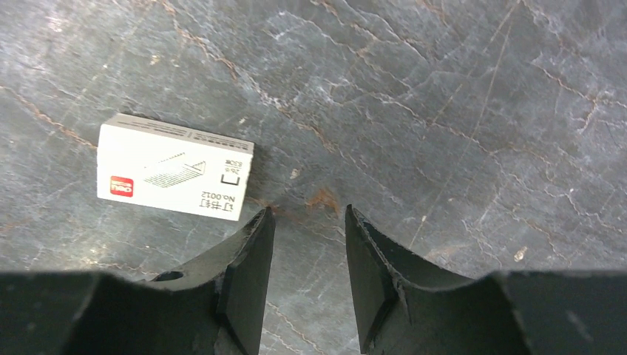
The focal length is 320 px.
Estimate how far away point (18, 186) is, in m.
0.132
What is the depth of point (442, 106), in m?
0.145
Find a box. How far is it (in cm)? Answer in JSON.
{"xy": [175, 168], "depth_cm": 12.2}
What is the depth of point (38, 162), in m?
0.129
